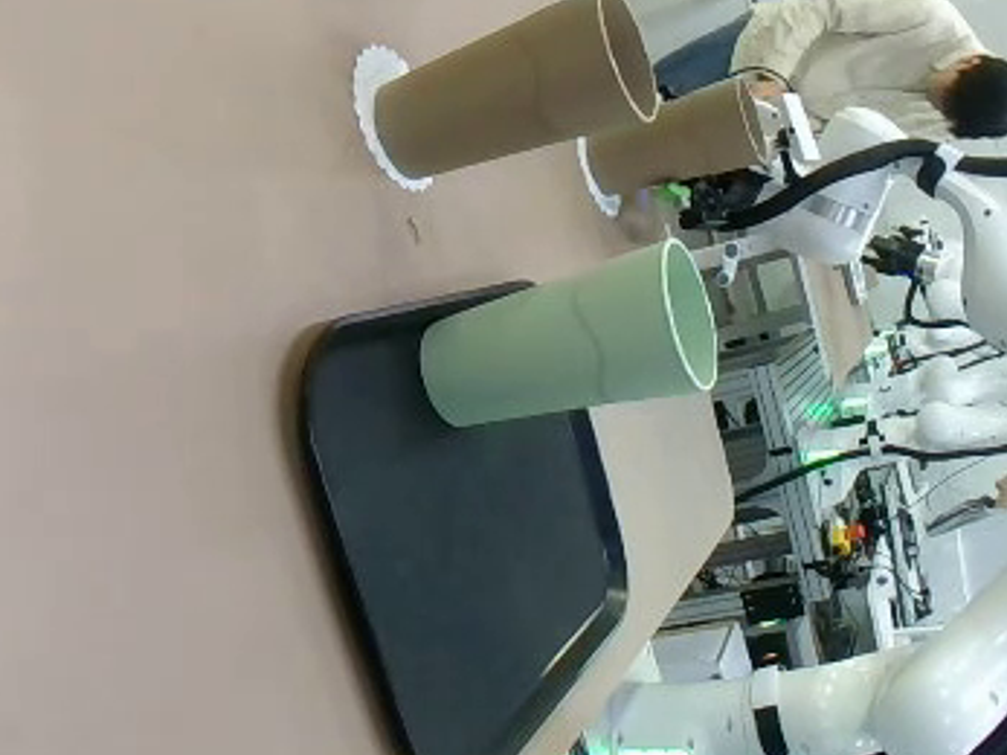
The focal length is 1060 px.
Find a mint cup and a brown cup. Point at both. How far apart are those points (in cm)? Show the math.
Mint cup: pixel (625, 332), depth: about 54.8 cm
Brown cup: pixel (561, 74), depth: about 55.9 cm
Offset across the image: about 14.9 cm
Depth offset = 55.9 - 54.8 = 1.1 cm
Distance = sqrt(offset across the image^2 + depth offset^2) = sqrt(14.9^2 + 1.1^2) = 14.9 cm
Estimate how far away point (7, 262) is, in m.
0.336
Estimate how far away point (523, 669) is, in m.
0.646
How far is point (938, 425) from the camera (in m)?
2.730
